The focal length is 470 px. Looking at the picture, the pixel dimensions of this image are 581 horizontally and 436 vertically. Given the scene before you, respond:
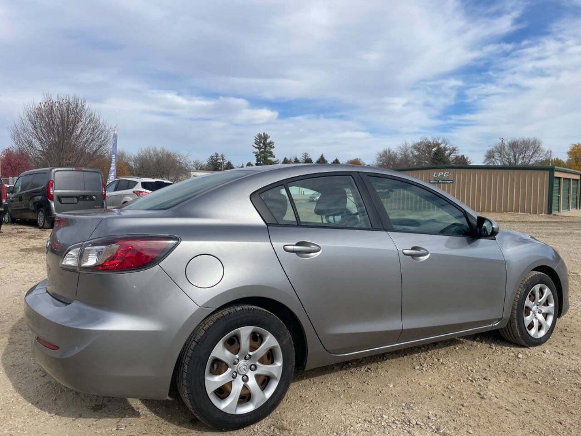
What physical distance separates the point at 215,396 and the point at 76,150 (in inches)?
1277

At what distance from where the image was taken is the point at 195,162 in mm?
79062

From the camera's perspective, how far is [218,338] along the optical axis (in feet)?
8.45

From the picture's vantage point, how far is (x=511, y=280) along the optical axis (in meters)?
3.88

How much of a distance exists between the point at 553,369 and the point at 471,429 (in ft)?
4.38

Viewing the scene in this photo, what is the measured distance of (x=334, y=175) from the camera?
11.1ft

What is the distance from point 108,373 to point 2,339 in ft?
8.06

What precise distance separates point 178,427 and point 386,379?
1.53 metres

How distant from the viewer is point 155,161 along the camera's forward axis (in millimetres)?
62094

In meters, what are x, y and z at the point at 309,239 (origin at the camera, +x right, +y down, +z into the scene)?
(0.12, 0.13, 2.95)

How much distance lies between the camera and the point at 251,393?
8.96 ft

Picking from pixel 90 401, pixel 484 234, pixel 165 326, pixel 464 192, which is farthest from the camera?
pixel 464 192

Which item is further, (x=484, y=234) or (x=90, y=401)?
(x=484, y=234)

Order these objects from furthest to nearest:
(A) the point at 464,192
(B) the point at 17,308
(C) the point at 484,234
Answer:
(A) the point at 464,192, (B) the point at 17,308, (C) the point at 484,234

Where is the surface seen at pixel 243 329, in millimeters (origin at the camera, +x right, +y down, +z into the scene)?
(-265, 636, 2666)

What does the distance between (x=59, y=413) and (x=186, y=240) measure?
1.48 meters

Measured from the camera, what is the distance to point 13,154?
55.9m

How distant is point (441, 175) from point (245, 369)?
93.9 feet

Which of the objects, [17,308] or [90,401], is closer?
[90,401]

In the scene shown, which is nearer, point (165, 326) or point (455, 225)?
point (165, 326)

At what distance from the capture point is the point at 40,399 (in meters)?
3.15

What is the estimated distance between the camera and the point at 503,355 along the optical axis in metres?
3.94

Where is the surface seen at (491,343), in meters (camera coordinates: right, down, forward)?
(1.81, 1.13, 4.23)
